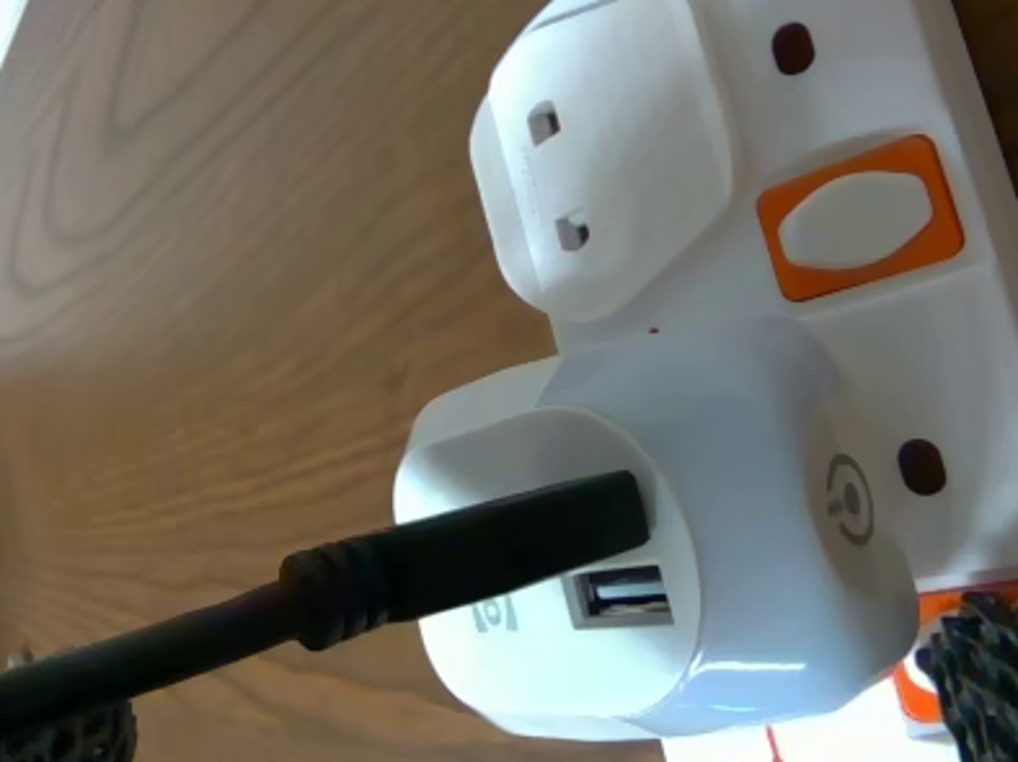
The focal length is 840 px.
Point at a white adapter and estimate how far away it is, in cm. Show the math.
Position in the image: (600, 654)
Edge pixels: (609, 348), (695, 731)
Apparent size = √((695 - 609)² + (731 - 348)²) = 393 px
Real size ≈ 4.4 cm
Distance from the camera = focal length · real size / apparent size = 840 · 4.4 / 393 = 9.4 cm
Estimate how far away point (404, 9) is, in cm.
19.9
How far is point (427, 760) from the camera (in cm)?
22.9
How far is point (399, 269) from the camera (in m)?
0.213
